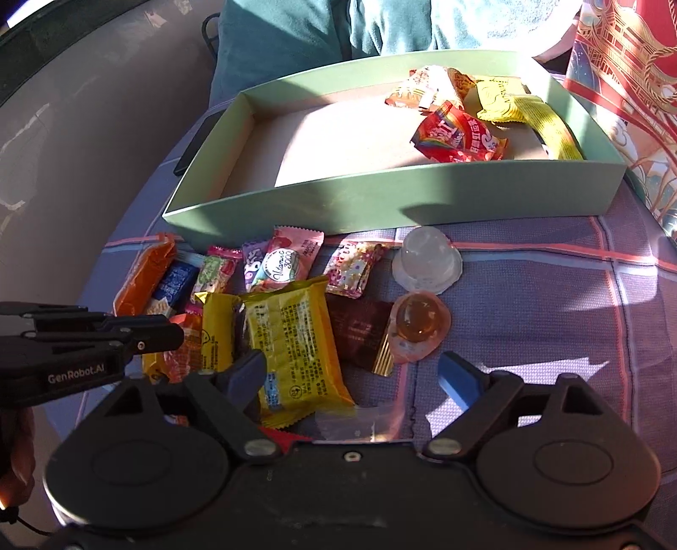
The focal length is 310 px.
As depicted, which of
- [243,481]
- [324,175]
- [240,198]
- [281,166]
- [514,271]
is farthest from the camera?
[281,166]

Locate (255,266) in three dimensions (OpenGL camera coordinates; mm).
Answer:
(-72, 10, -230)

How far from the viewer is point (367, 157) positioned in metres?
0.288

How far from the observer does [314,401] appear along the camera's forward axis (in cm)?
16.9

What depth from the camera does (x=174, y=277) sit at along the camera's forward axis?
0.821 ft

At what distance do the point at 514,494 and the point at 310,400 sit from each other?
144 mm

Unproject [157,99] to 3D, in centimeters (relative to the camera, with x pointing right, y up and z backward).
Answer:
(-74.9, 69.4, -88.8)

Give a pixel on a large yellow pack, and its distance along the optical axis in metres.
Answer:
(296, 343), 0.180 metres

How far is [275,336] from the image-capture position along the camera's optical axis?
184 mm

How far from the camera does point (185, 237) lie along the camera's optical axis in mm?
257

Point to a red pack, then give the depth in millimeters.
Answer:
[461,136], 239 millimeters

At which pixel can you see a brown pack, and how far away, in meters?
[360,334], 0.194 meters

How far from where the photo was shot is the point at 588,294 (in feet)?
0.564

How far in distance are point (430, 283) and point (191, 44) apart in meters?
1.465

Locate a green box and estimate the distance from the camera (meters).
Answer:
(381, 199), 0.212 meters

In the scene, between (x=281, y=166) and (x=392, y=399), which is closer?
(x=392, y=399)

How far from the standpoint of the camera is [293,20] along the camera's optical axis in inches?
17.72

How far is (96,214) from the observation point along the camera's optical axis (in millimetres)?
769

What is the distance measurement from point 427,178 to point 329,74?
0.252 meters

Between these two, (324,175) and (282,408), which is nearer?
(282,408)

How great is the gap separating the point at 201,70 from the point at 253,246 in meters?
1.336
